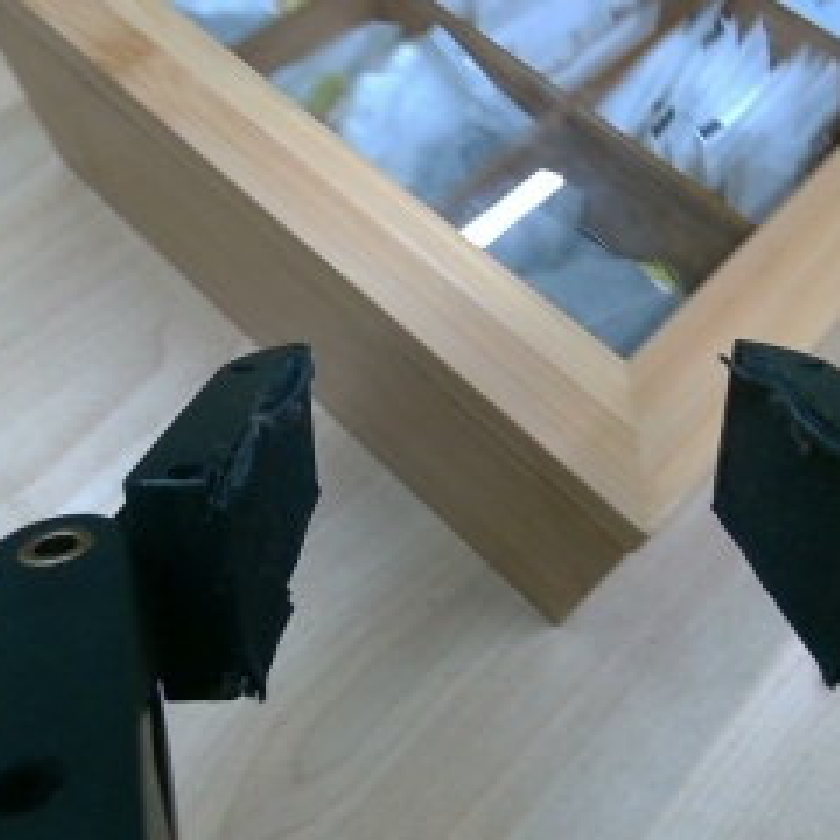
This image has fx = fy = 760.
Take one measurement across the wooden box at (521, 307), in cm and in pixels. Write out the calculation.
True size ~ 13.3 cm
Opposite edges: (521, 68), (521, 589)
Size in the image = 589 - 68 = 521 px
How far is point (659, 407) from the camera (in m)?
0.140
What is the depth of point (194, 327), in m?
0.238
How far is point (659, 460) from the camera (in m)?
0.137
